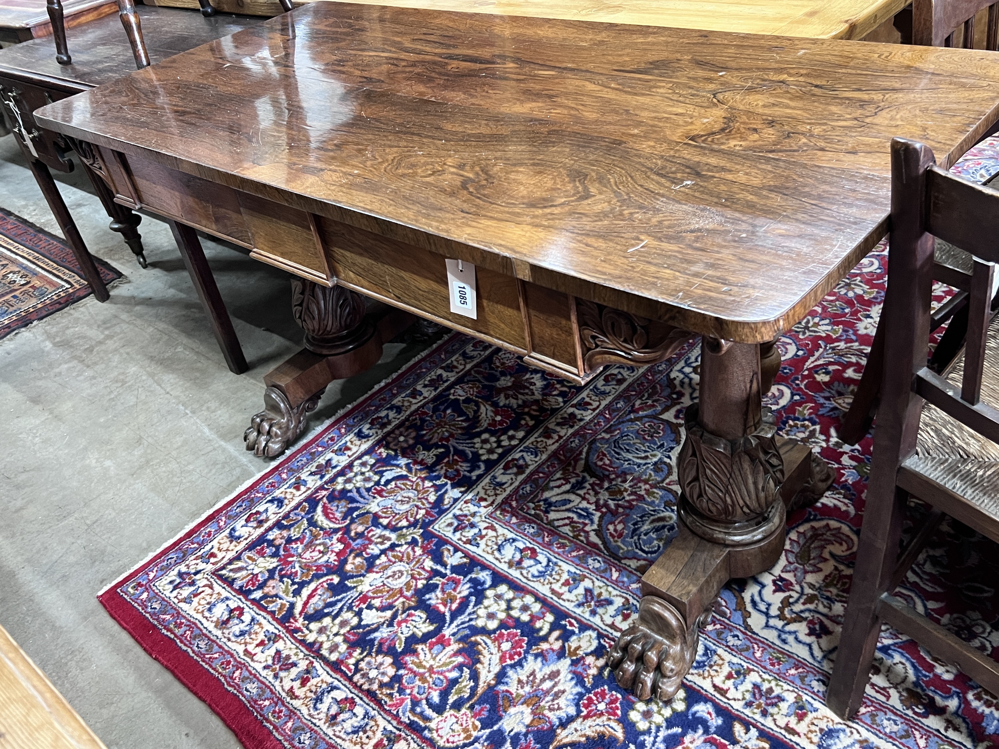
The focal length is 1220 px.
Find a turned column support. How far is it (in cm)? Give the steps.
Location: (716, 514)
Opposite edges: (647, 697), (773, 344)
Span in pixels = √((773 - 647)² + (697 - 344)²) = 375 px
Actual span ≈ 60.3 cm
Depth = focal length × actual span / span in pixels = 1220 × 60.3 / 375 = 196.2 cm
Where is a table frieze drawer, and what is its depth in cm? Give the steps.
Location: (422, 283)
Opposite edges: (320, 237), (524, 327)
Span in pixels = √((524 - 320)² + (327 - 237)²) = 223 px
Actual span ≈ 34.1 cm
Depth = focal length × actual span / span in pixels = 1220 × 34.1 / 223 = 186.6 cm
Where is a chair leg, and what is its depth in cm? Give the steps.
Location: (867, 601)
Opposite edges: (841, 717), (891, 491)
Span in pixels = √((891 - 841)² + (717 - 491)²) = 231 px
Actual span ≈ 33.6 cm
Depth = focal length × actual span / span in pixels = 1220 × 33.6 / 231 = 177.5 cm
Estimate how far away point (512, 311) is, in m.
1.745
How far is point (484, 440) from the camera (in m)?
2.544
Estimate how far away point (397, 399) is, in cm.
272.9
